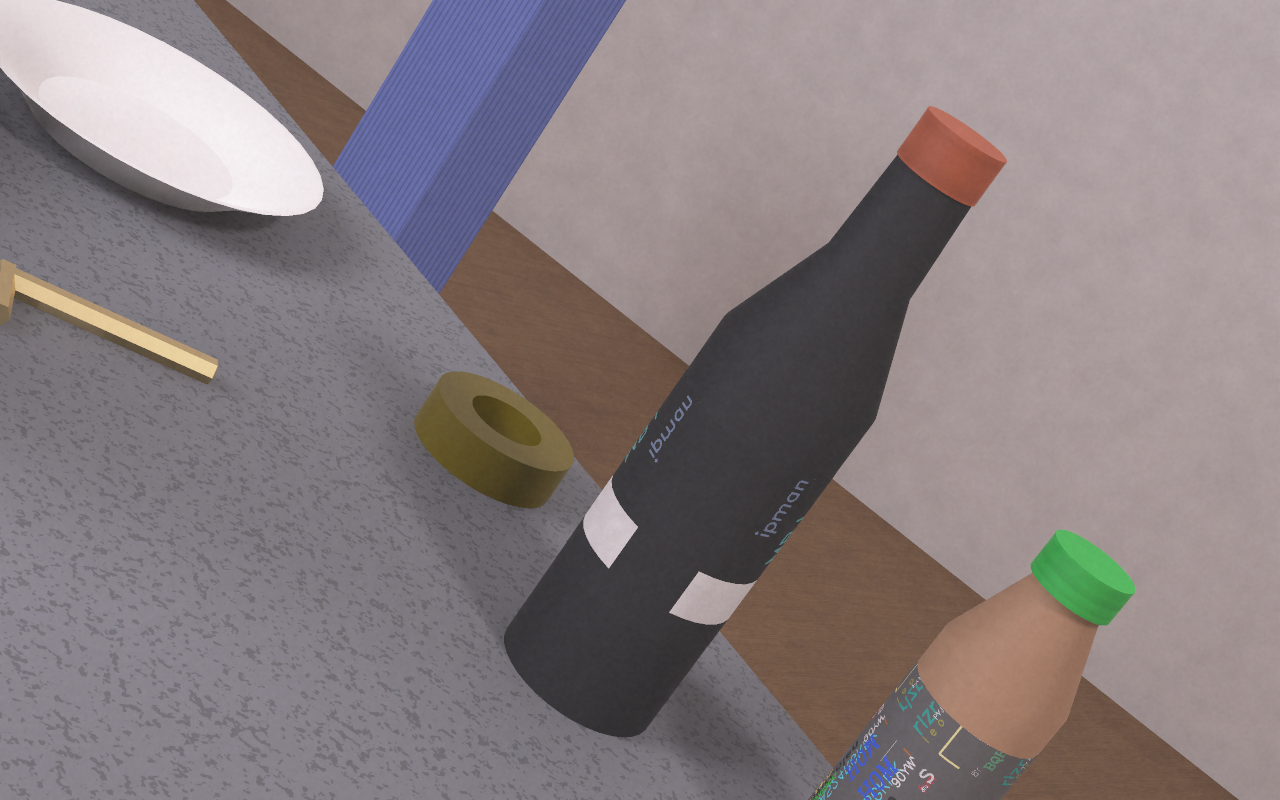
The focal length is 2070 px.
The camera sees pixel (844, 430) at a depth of 0.66 m.
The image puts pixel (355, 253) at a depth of 0.93 m.
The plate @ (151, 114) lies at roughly 0.92 m from the camera.
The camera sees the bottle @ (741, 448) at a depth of 0.66 m.
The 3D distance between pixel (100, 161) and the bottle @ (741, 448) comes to 0.32 m.
